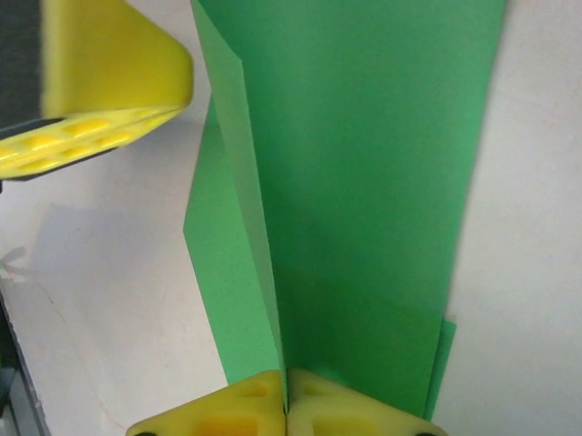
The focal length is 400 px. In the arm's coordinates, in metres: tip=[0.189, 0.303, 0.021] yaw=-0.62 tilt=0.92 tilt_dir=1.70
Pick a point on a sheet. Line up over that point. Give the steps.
Sheet: at (365, 205)
Spot straight below the gripper: (318, 383)
Gap right in the image ≈ 0.015 m
Gap up in the image ≈ 0.044 m
Image right, in the arm's axes = (cos(yaw), sin(yaw)) = (cos(-0.62), sin(-0.62)) = (0.814, -0.581)
Image up, in the arm's axes = (-sin(yaw), cos(yaw)) = (0.581, 0.814)
Move = gap right × image right + gap up × image up = 0.015 × (0.814, -0.581) + 0.044 × (0.581, 0.814) = (0.038, 0.027) m
Target = tip + move = (0.189, 0.303) + (0.038, 0.027) = (0.227, 0.330) m
Distance to move = √(0.038² + 0.027²) = 0.047 m
Lined up to begin with (within 0.02 m)? 0.047 ≥ 0.02, so no
